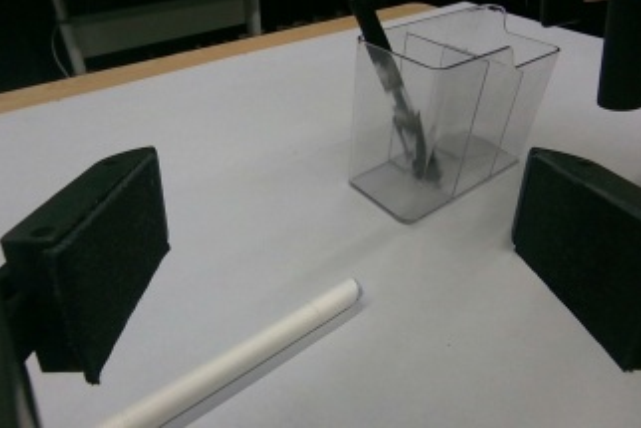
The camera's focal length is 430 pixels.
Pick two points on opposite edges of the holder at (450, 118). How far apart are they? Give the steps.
Real size ~ 12.9 cm
Edge pixels: (448, 202), (459, 11)
Size in pixels = sqrt((459 - 448)**2 + (202 - 11)**2) = 191 px
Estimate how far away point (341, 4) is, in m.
2.557
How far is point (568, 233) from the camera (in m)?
0.072
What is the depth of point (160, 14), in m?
1.628
